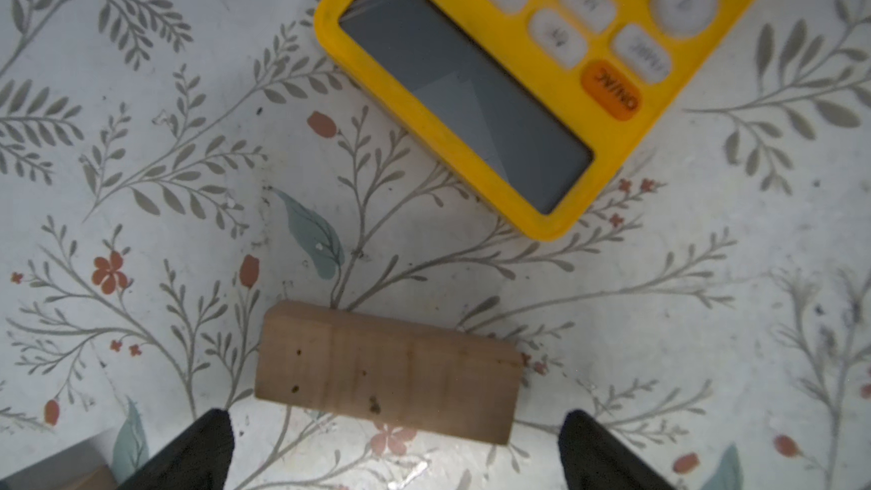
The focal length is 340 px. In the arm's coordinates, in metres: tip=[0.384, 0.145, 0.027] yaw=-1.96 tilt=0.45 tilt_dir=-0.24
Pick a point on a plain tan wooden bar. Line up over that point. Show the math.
Plain tan wooden bar: at (415, 375)
Spot straight below the gripper: (394, 422)
Offset right in the image ≈ 0.006 m
Offset up in the image ≈ 0.013 m
Image right, in the arm's axes = (cos(yaw), sin(yaw)) = (cos(-1.96), sin(-1.96)) = (-0.379, -0.925)
Image up, in the arm's axes = (-sin(yaw), cos(yaw)) = (0.925, -0.379)
Move = offset right × image right + offset up × image up = 0.006 × (-0.379, -0.925) + 0.013 × (0.925, -0.379) = (0.010, -0.010) m
New position = tip + move = (0.384, 0.145) + (0.010, -0.010) = (0.394, 0.135) m
Length of the move = √(0.010² + (-0.010)²) = 0.014 m
Lined up before moving (within 0.02 m)? 0.014 < 0.02, so yes
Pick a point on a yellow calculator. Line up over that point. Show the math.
Yellow calculator: at (529, 51)
Spot straight below the gripper: (394, 422)
Offset right in the image ≈ 0.035 m
Offset up in the image ≈ 0.096 m
Image right, in the arm's axes = (cos(yaw), sin(yaw)) = (cos(-1.96), sin(-1.96)) = (-0.379, -0.925)
Image up, in the arm's axes = (-sin(yaw), cos(yaw)) = (0.925, -0.379)
Move = offset right × image right + offset up × image up = 0.035 × (-0.379, -0.925) + 0.096 × (0.925, -0.379) = (0.076, -0.069) m
New position = tip + move = (0.384, 0.145) + (0.076, -0.069) = (0.460, 0.076) m
Length of the move = √(0.076² + (-0.069)²) = 0.103 m
Lined up before moving (within 0.02 m)? 0.103 ≥ 0.02, so no
